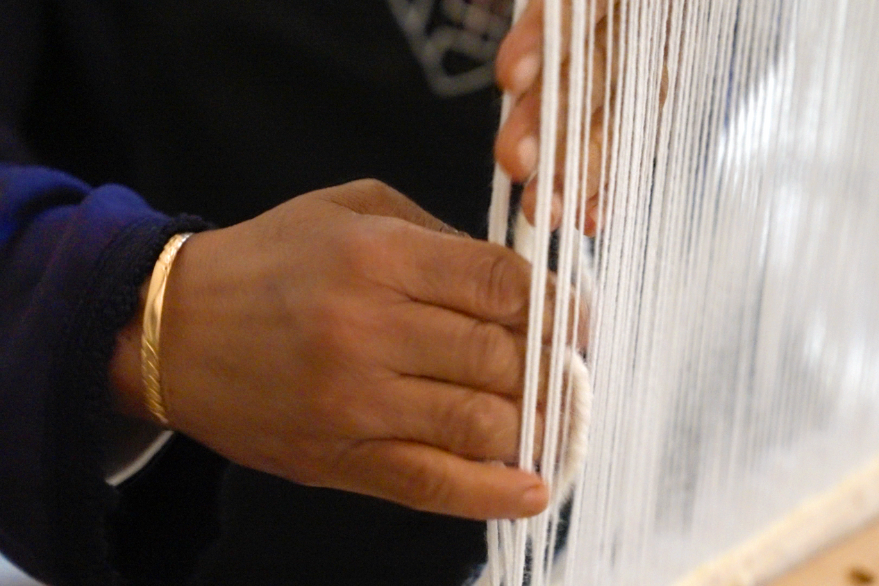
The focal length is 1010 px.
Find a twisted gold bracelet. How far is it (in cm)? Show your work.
Position in the image: (153, 328)
Opposite edges: (155, 417), (170, 239)
Size in the image = sqrt((170 - 155)^2 + (417 - 239)^2) = 179 px
Physical size: about 6.0 cm
Distance from the camera = focal length * physical size / size in the image = 1010 * 6.0 / 179 = 33.9 cm
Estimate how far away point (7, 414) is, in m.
0.358
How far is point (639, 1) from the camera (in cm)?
34.6
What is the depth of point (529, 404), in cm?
33.1
